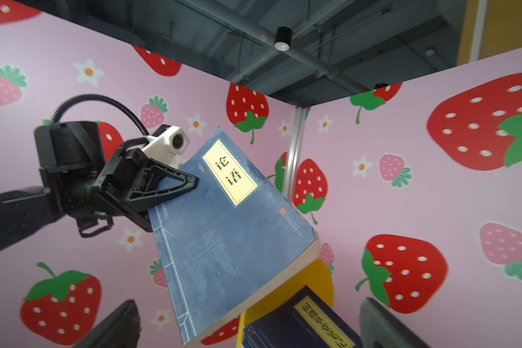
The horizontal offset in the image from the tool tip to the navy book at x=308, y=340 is 9 centimetres right.
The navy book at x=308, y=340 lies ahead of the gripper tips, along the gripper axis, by 13 centimetres.
